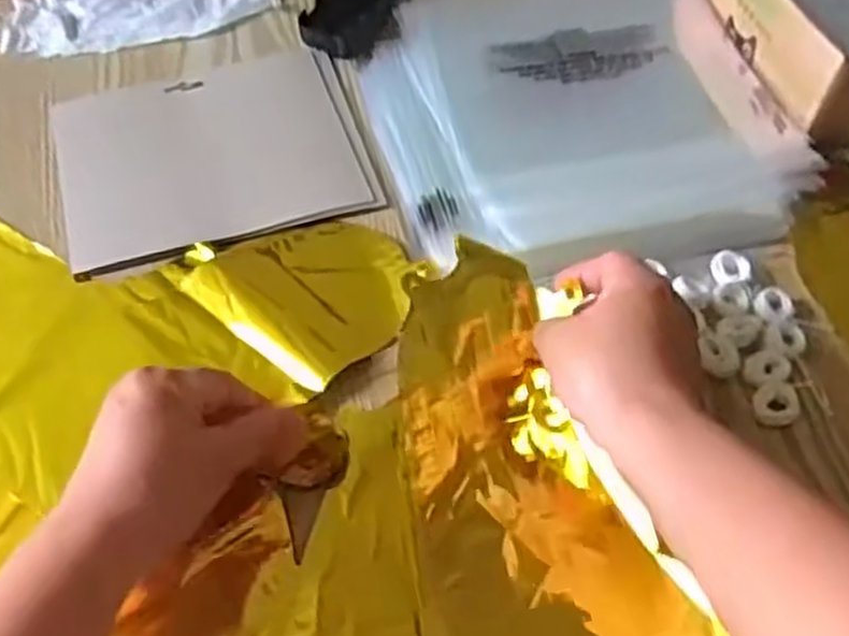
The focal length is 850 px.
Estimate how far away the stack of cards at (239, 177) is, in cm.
57.0
